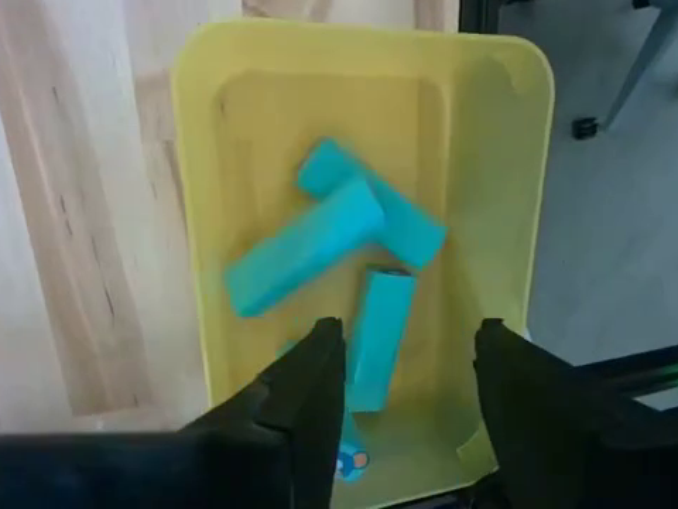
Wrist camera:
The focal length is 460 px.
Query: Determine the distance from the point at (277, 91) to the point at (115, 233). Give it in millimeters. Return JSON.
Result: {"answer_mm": 92}
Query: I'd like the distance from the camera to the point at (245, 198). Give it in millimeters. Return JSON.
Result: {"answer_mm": 209}
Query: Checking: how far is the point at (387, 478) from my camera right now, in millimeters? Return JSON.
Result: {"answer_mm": 208}
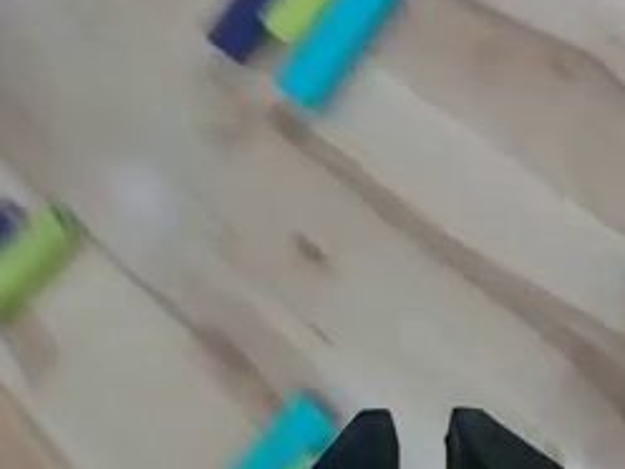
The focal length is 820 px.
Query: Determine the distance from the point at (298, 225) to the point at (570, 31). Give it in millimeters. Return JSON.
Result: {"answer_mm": 157}
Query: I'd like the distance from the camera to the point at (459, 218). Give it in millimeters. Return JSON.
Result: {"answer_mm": 381}
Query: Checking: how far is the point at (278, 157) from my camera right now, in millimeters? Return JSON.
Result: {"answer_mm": 427}
